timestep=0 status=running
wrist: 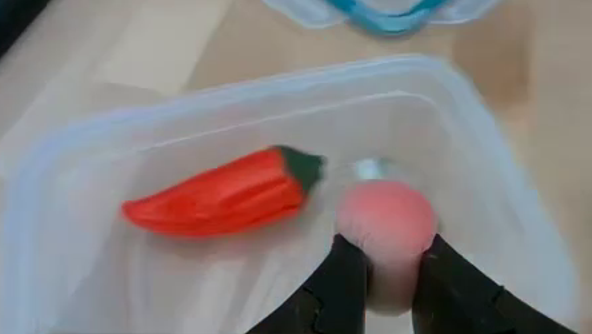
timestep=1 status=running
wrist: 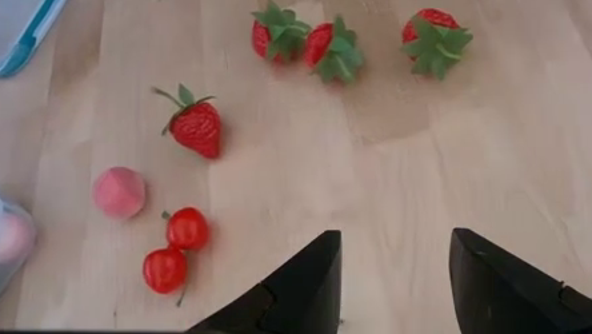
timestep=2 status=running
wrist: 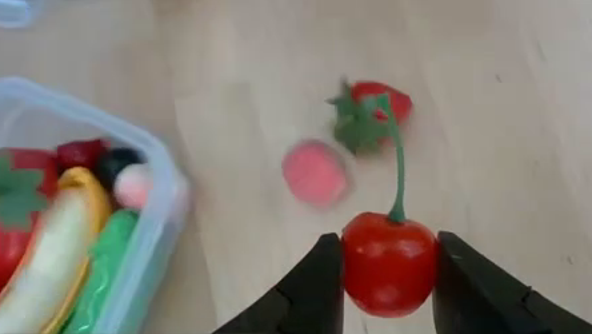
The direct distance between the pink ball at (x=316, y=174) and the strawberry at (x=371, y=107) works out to 4 cm.
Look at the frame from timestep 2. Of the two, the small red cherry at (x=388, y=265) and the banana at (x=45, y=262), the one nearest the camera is the small red cherry.
